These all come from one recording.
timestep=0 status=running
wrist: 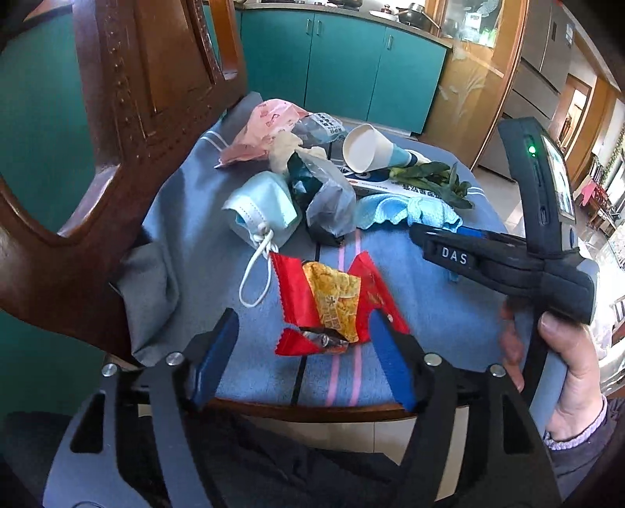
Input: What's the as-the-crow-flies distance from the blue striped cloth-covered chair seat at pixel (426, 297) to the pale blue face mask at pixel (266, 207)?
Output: 14.8 centimeters.
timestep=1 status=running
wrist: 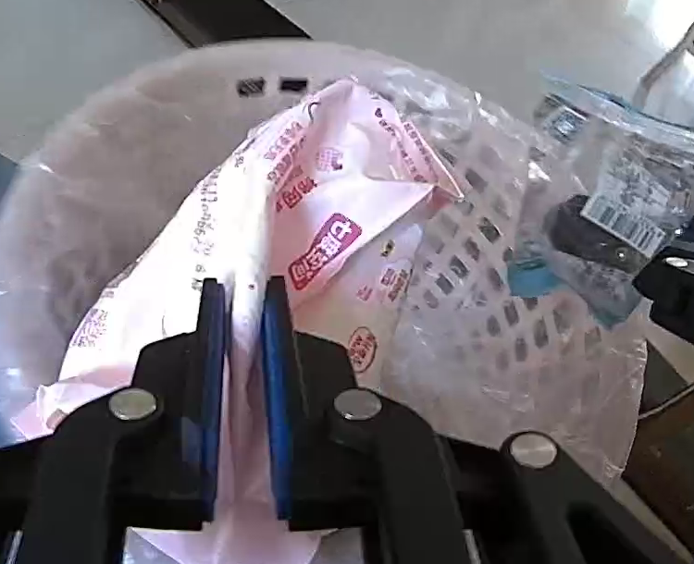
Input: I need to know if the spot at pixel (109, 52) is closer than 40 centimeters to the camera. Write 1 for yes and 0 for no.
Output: 0
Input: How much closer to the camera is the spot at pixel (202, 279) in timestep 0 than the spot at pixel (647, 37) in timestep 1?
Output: 149.3 centimeters.
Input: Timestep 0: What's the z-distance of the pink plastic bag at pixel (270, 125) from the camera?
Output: 26.5 centimeters.
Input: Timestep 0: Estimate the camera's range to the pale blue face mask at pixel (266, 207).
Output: 16.4 centimeters.
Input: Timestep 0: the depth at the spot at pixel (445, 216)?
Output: 20.7 centimeters.
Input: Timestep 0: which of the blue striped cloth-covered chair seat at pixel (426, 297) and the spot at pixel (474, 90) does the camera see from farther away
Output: The spot at pixel (474, 90).
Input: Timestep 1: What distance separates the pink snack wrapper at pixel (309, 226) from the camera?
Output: 14.2 centimeters.
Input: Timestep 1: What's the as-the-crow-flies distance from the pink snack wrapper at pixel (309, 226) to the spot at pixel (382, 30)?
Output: 120.9 centimeters.
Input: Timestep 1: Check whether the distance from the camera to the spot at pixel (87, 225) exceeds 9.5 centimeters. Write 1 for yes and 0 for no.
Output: 1
